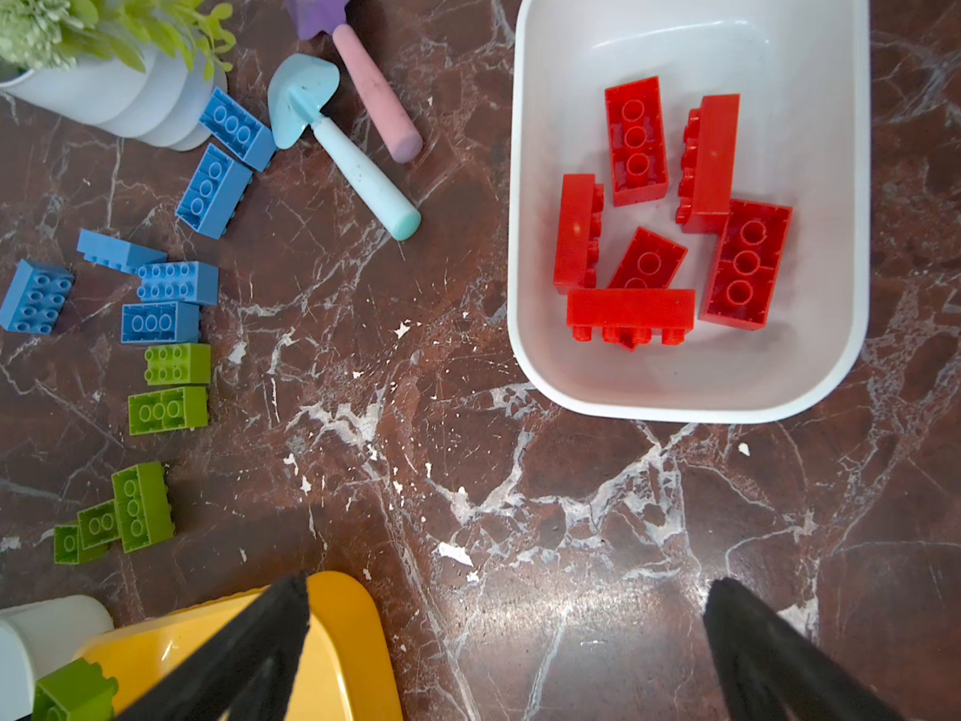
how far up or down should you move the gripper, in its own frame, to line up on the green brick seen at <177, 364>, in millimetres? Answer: down: 68 mm
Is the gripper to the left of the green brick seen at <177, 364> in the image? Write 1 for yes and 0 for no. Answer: 0
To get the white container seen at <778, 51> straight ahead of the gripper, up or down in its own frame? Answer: up
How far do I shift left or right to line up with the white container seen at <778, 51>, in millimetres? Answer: right: 169 mm
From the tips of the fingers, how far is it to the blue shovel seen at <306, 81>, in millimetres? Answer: approximately 362 mm
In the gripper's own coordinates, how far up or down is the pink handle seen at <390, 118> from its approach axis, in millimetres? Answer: up: 103 mm
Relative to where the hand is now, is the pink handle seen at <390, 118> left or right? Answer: left
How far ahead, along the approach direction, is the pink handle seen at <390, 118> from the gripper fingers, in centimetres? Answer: approximately 27.4 cm
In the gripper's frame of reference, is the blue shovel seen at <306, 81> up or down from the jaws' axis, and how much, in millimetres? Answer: up: 128 mm
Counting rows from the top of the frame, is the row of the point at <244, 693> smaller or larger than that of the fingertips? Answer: larger
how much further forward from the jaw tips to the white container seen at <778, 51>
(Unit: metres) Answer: approximately 0.231 m
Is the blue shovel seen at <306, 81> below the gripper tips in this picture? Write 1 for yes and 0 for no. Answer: 0
